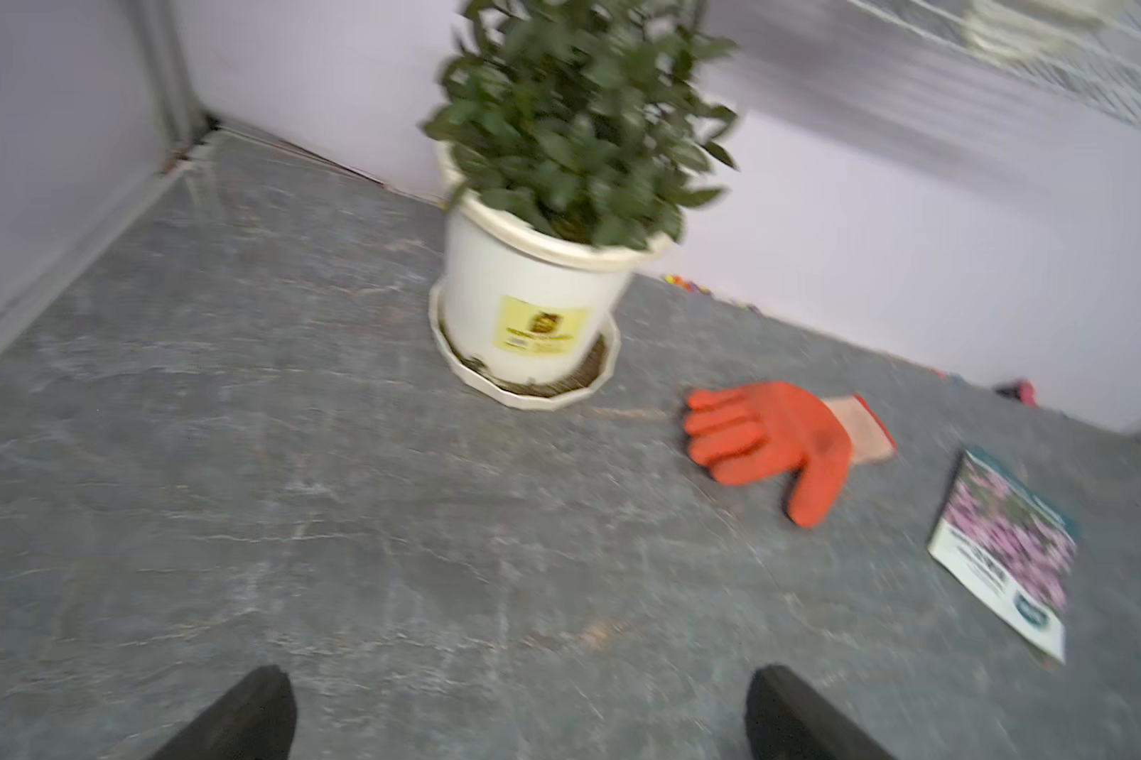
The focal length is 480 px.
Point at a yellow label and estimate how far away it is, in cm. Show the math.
Position in the image: (536, 329)
Opposite edges: (497, 322), (577, 334)
Size in pixels = sqrt((577 - 497)**2 + (334 - 322)**2) = 81 px
Actual size ~ 6.0 cm
Depth = focal length * actual size / size in pixels = 480 * 6.0 / 81 = 35.6 cm
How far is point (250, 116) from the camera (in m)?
0.49
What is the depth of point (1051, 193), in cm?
43.9
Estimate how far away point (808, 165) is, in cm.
45.9
